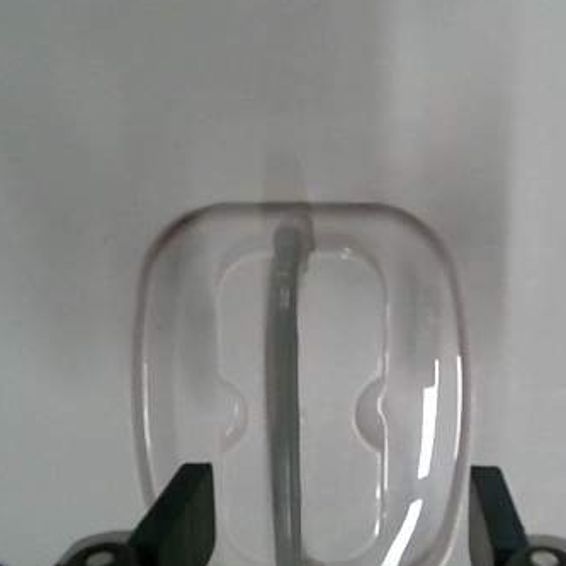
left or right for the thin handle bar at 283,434 Left.
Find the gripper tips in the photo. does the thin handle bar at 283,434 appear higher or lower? Higher.
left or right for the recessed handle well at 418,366 Right.
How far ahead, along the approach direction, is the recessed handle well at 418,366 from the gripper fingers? About 0.029 metres.
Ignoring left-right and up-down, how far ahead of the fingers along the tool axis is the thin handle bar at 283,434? About 0.031 metres.
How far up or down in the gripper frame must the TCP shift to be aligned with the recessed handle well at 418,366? 0.032 metres up.
